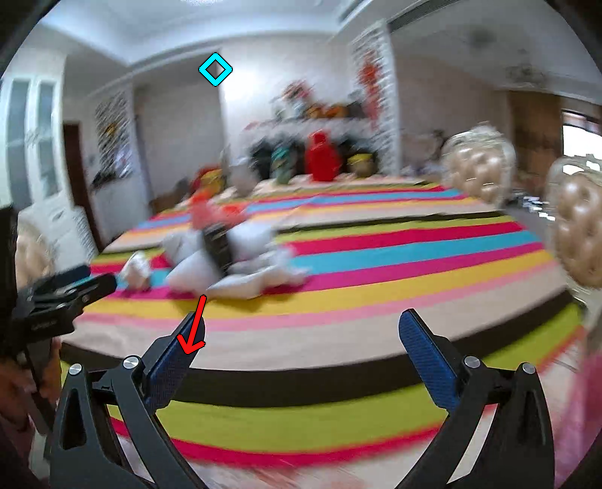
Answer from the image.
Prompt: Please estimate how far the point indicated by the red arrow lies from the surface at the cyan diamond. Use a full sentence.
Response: distance from the point indicated by the red arrow to the surface at the cyan diamond is roughly 4.17 metres

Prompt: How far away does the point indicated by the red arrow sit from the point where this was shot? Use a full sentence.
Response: The z-distance from the camera to the point indicated by the red arrow is 0.09 metres.

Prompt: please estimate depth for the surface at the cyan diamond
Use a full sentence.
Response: The surface at the cyan diamond is at a depth of 2.71 metres.

